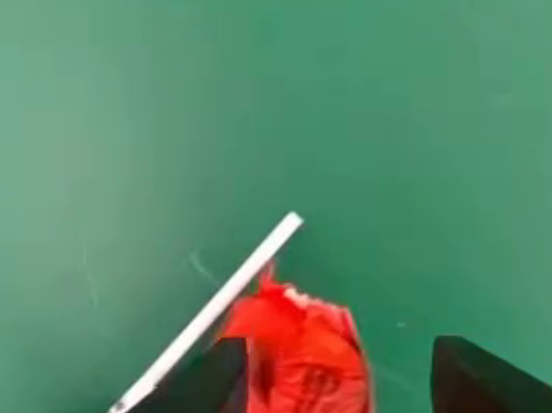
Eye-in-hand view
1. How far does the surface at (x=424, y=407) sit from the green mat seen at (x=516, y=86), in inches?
Approx. 2.8 inches
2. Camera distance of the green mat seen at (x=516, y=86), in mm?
Approx. 143 millimetres
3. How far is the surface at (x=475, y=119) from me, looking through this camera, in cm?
Approx. 14.2 centimetres
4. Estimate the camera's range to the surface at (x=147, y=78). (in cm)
Approx. 13.8 centimetres
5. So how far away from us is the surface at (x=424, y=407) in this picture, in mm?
Approx. 135 millimetres
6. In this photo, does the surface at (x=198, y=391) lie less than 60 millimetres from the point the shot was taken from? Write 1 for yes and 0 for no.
0
